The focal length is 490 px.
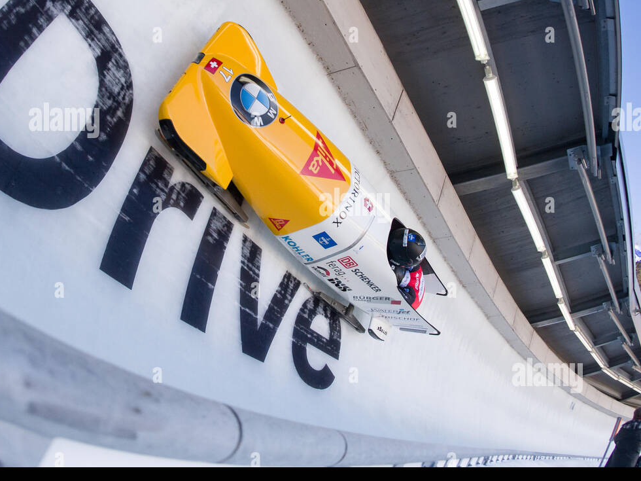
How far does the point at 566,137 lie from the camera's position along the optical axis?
15.6ft

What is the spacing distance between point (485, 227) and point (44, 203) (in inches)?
209

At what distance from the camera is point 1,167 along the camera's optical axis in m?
1.84

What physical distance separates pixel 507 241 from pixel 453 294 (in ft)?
4.41

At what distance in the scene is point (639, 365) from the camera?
10.8 metres

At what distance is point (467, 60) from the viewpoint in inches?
161

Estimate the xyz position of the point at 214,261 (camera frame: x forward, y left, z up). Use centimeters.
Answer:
(267, 57, -11)

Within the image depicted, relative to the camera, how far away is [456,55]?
4077 mm

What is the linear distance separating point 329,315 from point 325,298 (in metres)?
0.15

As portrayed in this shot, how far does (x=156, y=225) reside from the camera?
2362 millimetres

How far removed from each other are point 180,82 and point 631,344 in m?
10.6

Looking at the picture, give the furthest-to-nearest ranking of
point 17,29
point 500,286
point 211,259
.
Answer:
1. point 500,286
2. point 211,259
3. point 17,29

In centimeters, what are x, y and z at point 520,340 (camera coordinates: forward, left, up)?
(741, -312, -156)

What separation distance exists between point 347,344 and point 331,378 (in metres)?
0.36

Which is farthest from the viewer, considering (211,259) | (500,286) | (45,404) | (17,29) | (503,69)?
(500,286)

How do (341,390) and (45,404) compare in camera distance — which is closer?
(45,404)

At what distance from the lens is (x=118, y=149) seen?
2.27 m

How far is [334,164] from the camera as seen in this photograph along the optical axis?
297 centimetres

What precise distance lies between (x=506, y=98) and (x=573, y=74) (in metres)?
0.59

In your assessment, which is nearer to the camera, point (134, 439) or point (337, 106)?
point (134, 439)

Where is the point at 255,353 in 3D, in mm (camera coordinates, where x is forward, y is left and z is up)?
(2837, 368, -645)

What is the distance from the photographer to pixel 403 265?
3367 mm
